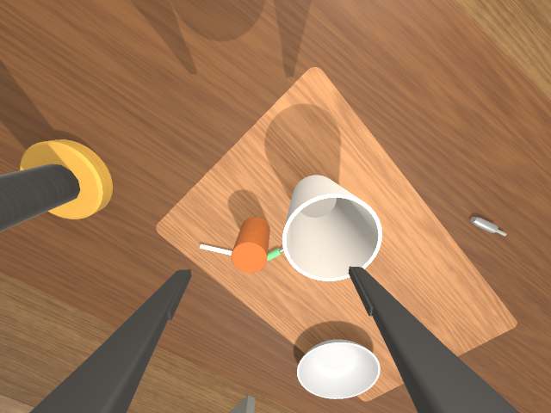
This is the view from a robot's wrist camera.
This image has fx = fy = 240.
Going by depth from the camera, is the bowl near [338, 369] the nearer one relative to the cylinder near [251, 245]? no
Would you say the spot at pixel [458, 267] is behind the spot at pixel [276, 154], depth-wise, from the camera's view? yes
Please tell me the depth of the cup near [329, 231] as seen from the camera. 26.2 centimetres
